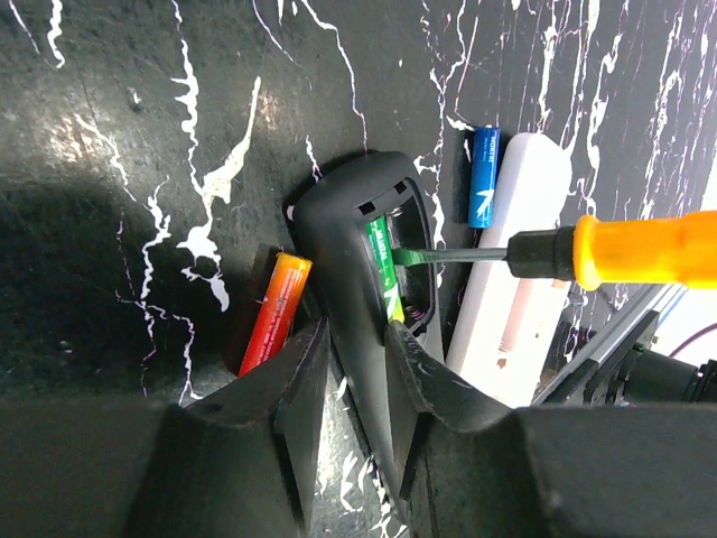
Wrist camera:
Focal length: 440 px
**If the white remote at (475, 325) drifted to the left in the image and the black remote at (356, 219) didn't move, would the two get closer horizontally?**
yes

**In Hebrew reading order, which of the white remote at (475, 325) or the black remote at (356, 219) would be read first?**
the white remote

